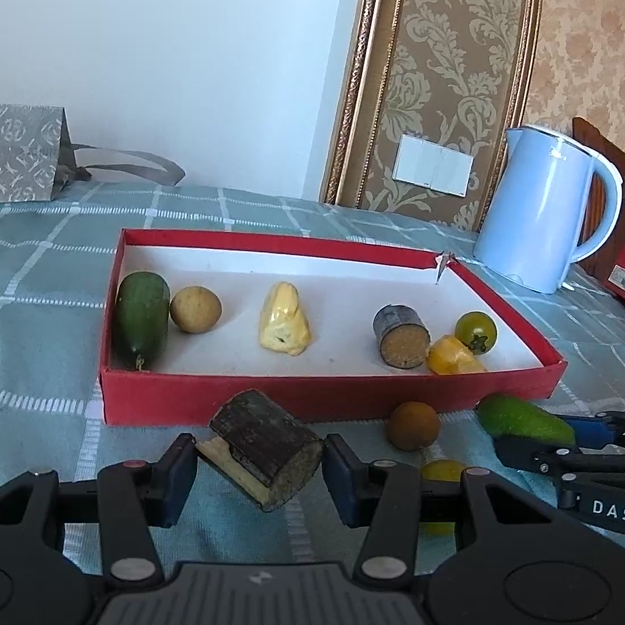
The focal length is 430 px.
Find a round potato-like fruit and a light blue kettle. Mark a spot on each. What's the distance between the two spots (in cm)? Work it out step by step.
Round potato-like fruit: pixel (195, 307), depth ≈ 25.7 cm
Light blue kettle: pixel (535, 217), depth ≈ 49.8 cm
Difference across the image ≈ 45.8 cm
Depth difference = 49.8 - 25.7 = 24.1 cm
Straight-line distance = √(difference across the image² + depth difference²) = √(45.8² + 24.1²) = 51.8 cm
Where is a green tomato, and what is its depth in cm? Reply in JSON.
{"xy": [475, 328], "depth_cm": 29.8}
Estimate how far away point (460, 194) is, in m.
0.776
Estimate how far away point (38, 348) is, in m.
0.234
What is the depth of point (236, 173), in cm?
77.8
